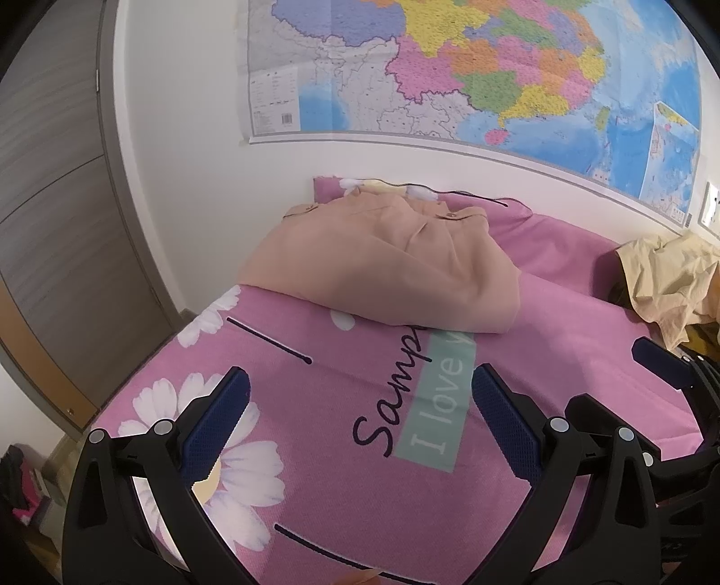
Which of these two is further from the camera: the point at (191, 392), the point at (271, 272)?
the point at (271, 272)
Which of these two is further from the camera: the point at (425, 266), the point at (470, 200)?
the point at (470, 200)
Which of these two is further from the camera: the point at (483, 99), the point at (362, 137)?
the point at (362, 137)
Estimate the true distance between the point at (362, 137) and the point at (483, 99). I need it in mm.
214 millimetres
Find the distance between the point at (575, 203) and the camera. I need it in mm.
328 millimetres
